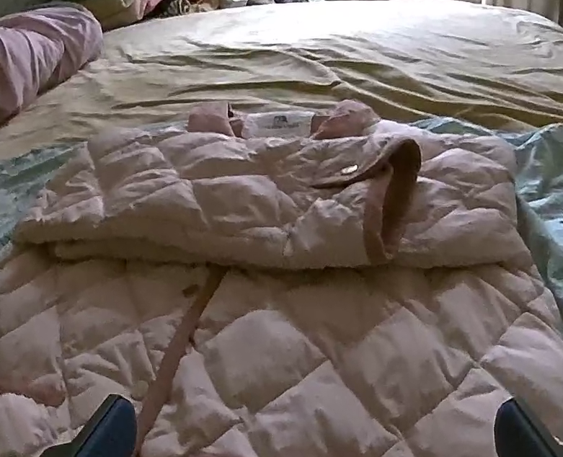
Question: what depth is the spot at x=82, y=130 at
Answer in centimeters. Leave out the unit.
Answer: 77.0

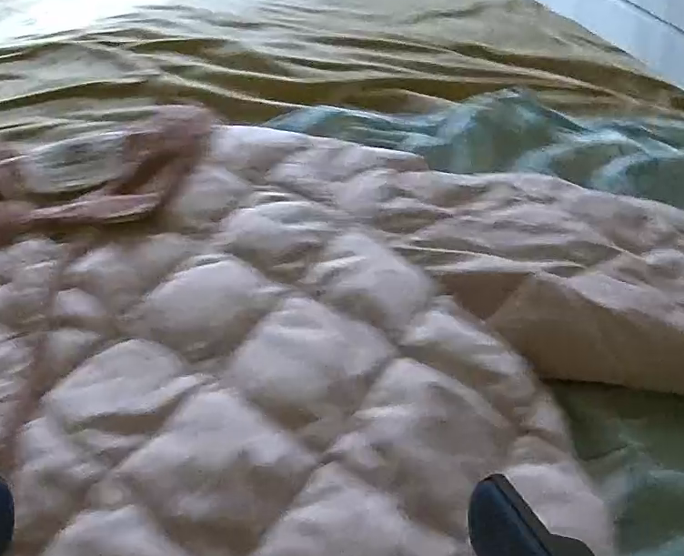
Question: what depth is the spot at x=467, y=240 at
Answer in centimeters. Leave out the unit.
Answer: 31.5

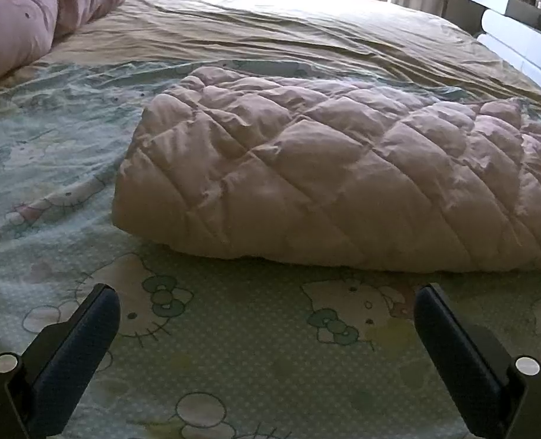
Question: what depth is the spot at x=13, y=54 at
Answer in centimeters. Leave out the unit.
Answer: 60.8

